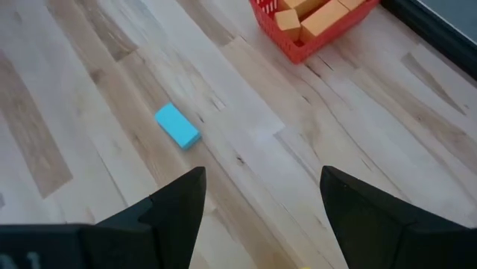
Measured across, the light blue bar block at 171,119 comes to 1.1 in.
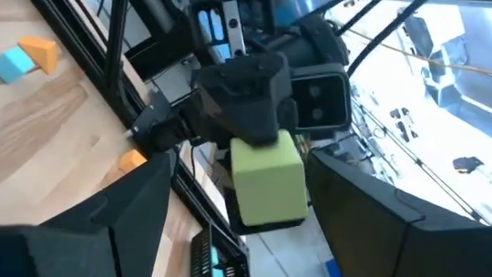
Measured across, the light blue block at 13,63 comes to 1.6 in.
